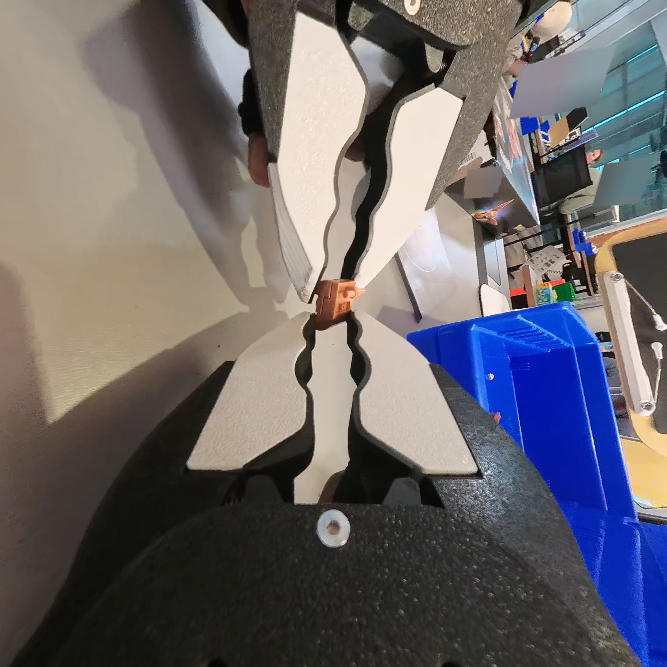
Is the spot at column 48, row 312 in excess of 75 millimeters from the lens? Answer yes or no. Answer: yes
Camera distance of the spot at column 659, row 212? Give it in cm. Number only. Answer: 442.4
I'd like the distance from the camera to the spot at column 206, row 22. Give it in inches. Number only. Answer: 6.9
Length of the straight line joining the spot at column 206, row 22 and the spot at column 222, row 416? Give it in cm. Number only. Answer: 24.4
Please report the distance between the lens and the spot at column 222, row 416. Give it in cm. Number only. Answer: 7.5
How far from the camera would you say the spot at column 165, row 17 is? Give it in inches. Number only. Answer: 6.2
